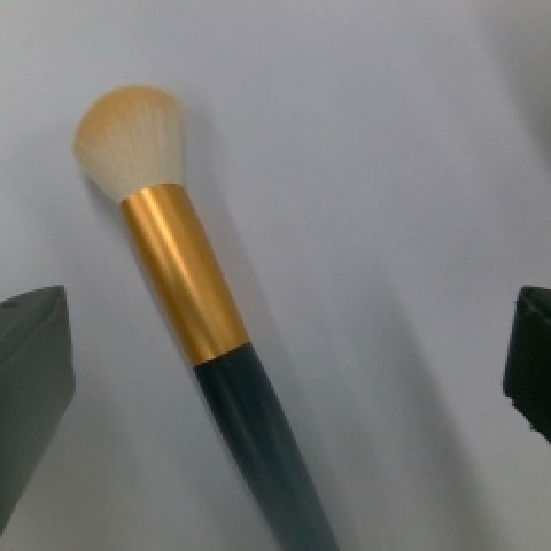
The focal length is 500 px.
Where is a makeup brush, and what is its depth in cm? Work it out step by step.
Pixel: (129, 132)
Opposite edges: (114, 93), (266, 519)
Apparent size = √((266 - 114)² + (519 - 93)²) = 452 px
True size ≈ 11.7 cm
Depth = focal length · true size / apparent size = 500 · 11.7 / 452 = 12.9 cm
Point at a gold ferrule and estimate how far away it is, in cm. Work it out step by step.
Pixel: (166, 228)
Opposite edges: (148, 189), (219, 354)
Apparent size = √((219 - 148)² + (354 - 189)²) = 180 px
True size ≈ 4.5 cm
Depth = focal length · true size / apparent size = 500 · 4.5 / 180 = 12.5 cm
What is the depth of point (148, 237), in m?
0.127
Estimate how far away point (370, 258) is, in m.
0.143
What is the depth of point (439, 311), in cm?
14.0
